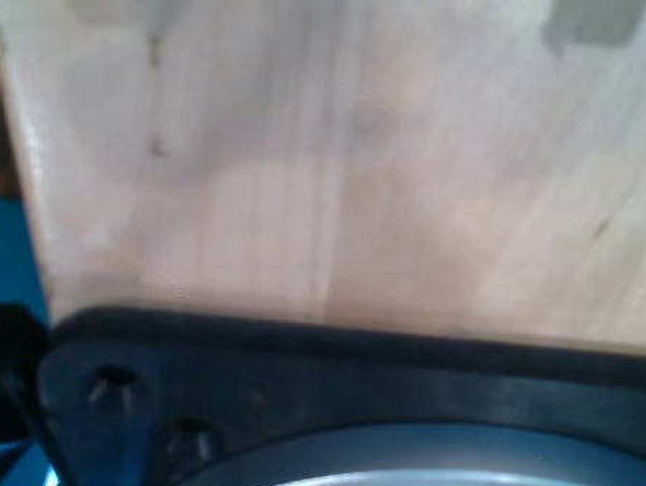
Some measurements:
<question>Please compare the spot at pixel (221, 341) and the spot at pixel (159, 69) and say which is nearer to the camera.</question>
<answer>the spot at pixel (159, 69)</answer>
<question>Please compare the spot at pixel (235, 65) and the spot at pixel (615, 313) and say which is nearer to the camera.</question>
<answer>the spot at pixel (235, 65)</answer>
<question>Tell me if the spot at pixel (577, 462) is beyond 300 millimetres from the camera.</question>
<answer>no</answer>
<question>Not the pixel distance, the real one: how far is the spot at pixel (577, 462) from the spot at pixel (221, 341)? A rough figure will do.</question>
<answer>57 millimetres</answer>
<question>Find the depth of the spot at pixel (294, 446). A rough figure will do.</question>
<answer>137 millimetres</answer>
<question>How much distance separates the camera from the spot at pixel (592, 347)? A rough figure will do.</question>
<answer>135 millimetres</answer>
